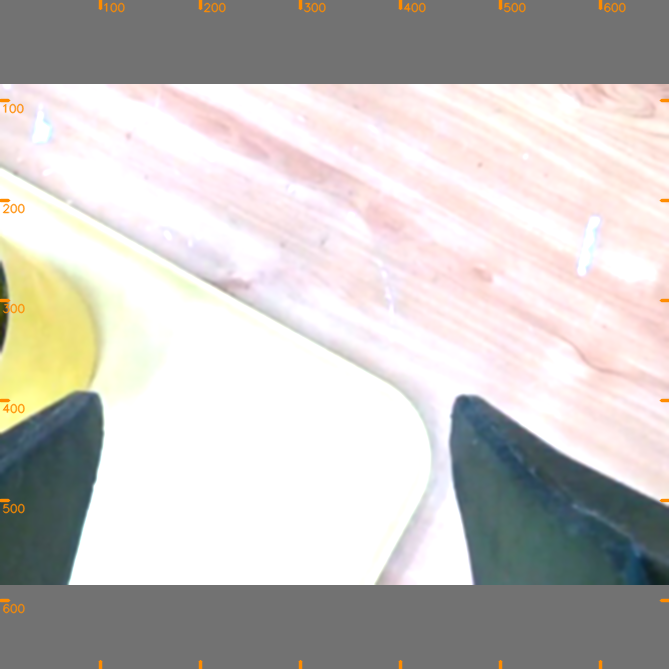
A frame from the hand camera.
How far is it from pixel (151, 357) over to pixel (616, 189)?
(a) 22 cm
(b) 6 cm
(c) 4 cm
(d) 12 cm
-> (a)
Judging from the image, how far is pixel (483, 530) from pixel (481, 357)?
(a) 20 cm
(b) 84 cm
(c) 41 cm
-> (a)
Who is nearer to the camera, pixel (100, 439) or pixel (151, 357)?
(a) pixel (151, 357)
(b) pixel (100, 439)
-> (b)
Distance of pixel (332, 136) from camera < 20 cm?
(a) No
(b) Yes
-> (a)
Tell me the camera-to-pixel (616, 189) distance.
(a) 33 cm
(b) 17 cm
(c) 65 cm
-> (a)
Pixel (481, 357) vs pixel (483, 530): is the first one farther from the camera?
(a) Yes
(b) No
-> (a)
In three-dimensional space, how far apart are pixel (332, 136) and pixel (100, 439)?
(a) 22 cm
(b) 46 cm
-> (a)
